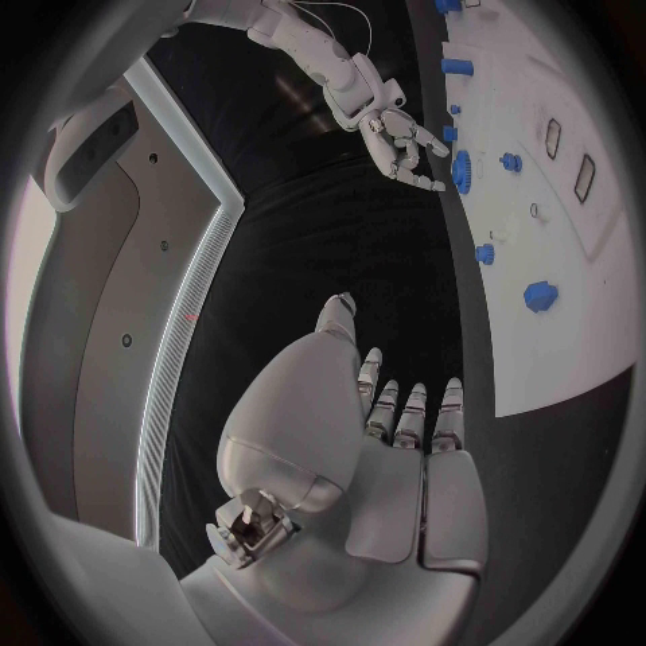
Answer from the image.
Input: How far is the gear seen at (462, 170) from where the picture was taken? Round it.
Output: Around 20 cm.
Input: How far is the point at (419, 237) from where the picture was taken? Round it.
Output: Around 64 cm.
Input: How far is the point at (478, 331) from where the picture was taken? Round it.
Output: Around 21 cm.
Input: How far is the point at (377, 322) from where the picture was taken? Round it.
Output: Around 60 cm.
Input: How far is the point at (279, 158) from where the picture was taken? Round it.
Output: Around 127 cm.
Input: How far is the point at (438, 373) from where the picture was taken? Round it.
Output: Around 46 cm.
